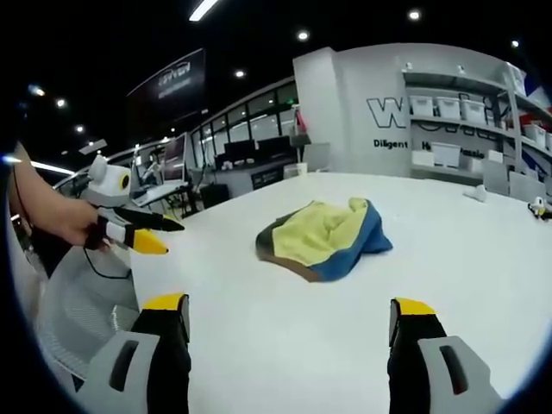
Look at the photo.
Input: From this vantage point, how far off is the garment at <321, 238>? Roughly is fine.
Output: 38 centimeters, roughly.
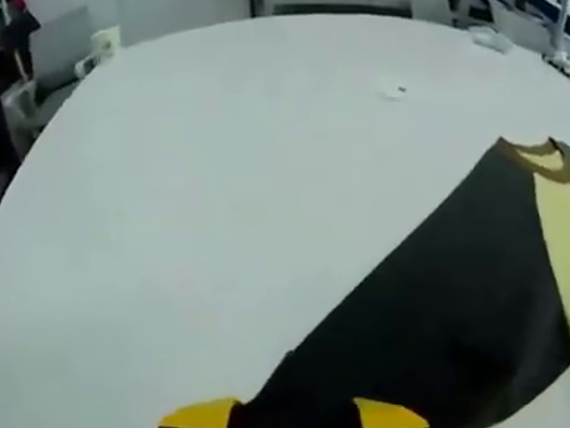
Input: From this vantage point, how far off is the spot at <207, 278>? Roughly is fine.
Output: 17 centimeters, roughly.
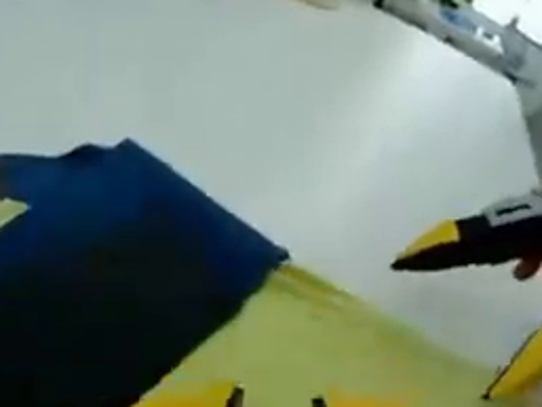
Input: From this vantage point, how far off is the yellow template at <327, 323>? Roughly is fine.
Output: 26 centimeters, roughly.
